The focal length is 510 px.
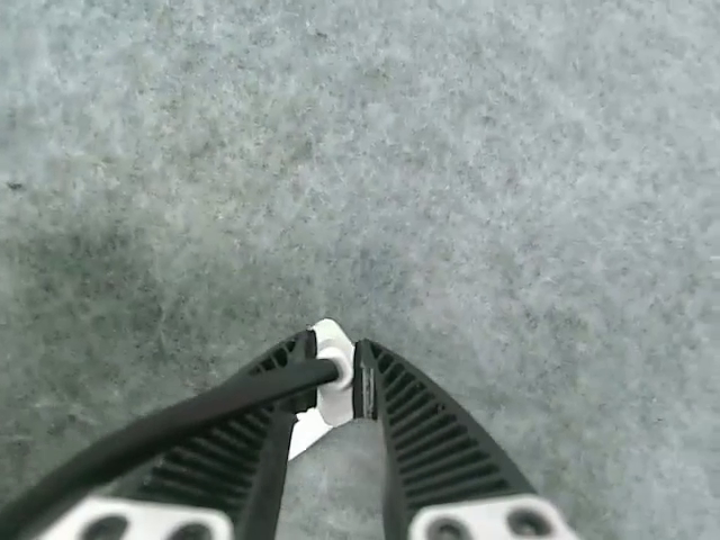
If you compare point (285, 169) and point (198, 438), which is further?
point (285, 169)

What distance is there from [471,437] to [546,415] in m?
0.121

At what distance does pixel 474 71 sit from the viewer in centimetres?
23.1

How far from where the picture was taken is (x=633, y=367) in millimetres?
211

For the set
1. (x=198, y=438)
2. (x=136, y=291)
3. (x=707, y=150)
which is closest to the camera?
(x=198, y=438)

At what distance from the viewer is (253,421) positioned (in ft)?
0.323

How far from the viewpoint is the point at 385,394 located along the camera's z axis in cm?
11.0

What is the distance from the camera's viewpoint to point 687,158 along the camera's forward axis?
243 millimetres

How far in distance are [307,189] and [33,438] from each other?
0.415ft

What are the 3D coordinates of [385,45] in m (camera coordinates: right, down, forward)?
(0.014, -0.097, 0.227)

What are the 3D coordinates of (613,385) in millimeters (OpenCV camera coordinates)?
(105, 49, 207)

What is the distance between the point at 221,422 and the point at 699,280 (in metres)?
0.224

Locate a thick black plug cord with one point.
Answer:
(170, 432)

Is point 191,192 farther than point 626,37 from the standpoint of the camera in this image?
No

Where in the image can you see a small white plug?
(329, 333)

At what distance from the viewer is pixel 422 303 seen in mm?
201

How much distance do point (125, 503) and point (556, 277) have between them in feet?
0.604

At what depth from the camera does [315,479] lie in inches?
6.99

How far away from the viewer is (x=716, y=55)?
10.20 inches
